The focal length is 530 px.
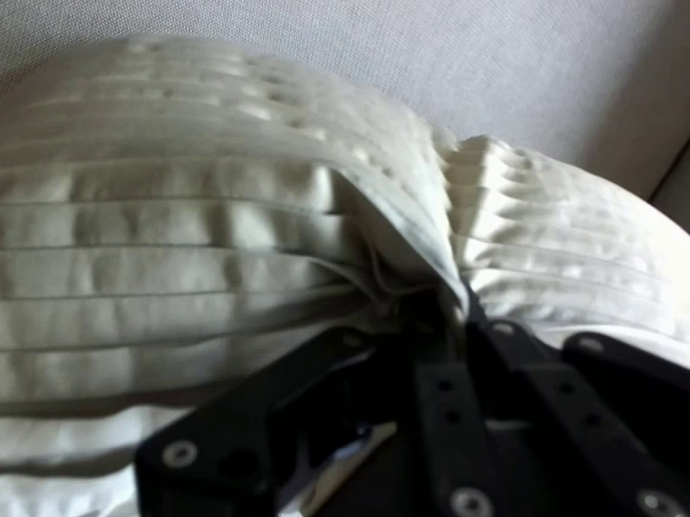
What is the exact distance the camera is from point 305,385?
0.103 m

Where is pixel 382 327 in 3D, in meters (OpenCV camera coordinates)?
(0.010, 0.019, 0.146)

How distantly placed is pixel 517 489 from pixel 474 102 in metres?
0.339

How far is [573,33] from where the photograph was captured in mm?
392

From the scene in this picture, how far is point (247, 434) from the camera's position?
9.0 centimetres

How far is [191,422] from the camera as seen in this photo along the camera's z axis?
93 mm

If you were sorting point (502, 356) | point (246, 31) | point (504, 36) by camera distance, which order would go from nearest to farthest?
point (502, 356) < point (246, 31) < point (504, 36)

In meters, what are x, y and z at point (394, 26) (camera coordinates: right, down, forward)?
(0.031, -0.147, 0.336)

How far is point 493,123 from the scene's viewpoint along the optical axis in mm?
394

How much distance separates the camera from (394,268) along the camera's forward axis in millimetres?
144

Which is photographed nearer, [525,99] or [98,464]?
[98,464]

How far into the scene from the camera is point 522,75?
38.7 centimetres

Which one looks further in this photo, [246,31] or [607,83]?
[607,83]

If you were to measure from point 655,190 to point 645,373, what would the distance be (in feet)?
1.456

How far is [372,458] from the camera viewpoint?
0.293 ft

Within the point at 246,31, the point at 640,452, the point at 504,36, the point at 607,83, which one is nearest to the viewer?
the point at 640,452

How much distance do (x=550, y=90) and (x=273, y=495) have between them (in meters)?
0.393

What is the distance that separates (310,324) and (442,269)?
0.038 metres

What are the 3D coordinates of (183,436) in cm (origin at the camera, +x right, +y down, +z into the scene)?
(-2.8, 3.0, 8.9)

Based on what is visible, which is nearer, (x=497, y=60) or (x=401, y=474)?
(x=401, y=474)

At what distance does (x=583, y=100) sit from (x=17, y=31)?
1.271 ft

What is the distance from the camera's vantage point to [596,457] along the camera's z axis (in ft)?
0.259

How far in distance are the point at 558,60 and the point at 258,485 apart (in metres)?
0.399
